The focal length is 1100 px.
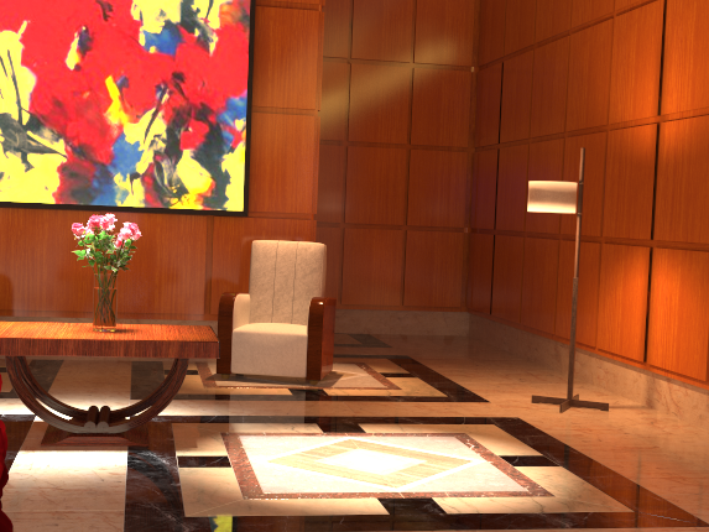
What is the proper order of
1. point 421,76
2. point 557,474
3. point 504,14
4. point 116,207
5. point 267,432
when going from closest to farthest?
point 557,474
point 267,432
point 116,207
point 504,14
point 421,76

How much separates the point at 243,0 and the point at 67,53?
4.44 ft

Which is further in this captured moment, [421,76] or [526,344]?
[421,76]

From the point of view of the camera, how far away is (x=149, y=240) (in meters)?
8.25

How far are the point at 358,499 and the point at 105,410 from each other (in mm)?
1742

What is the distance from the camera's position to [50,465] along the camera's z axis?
489 centimetres

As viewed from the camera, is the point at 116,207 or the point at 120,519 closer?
the point at 120,519

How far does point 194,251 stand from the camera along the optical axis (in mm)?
8325

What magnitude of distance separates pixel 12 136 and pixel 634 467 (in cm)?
502

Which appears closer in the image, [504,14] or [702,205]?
[702,205]

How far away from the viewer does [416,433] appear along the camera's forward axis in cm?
597

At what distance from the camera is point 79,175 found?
26.5ft

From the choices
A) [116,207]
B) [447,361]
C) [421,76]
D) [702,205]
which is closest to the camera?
[702,205]

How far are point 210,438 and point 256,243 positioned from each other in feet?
8.51

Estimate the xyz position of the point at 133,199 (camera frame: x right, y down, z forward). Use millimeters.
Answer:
(-1648, -492, 8148)

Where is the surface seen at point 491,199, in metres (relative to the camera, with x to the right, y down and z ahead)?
(1.29, -0.62, 10.35)

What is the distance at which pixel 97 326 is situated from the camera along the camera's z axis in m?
5.54

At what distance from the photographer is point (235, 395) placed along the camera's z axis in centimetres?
696

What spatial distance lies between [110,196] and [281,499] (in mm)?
4202

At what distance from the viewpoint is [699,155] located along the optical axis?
6.54 m

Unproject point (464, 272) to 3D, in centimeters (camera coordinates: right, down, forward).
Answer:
(111, 7, 1105)

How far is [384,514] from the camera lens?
4.33 m

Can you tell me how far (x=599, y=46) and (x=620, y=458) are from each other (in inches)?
142
